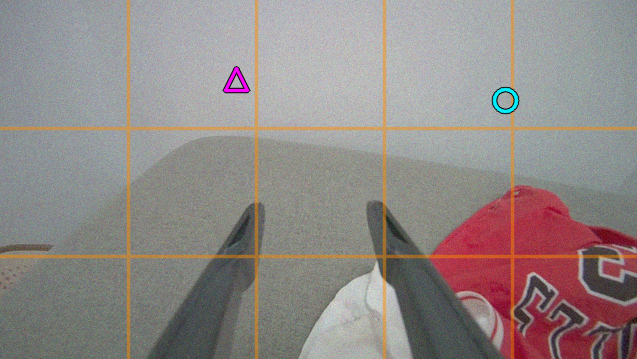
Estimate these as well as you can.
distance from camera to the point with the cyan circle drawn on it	564 millimeters.
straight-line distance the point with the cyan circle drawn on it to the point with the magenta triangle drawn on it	620 millimeters.
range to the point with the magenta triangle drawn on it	621 millimeters.
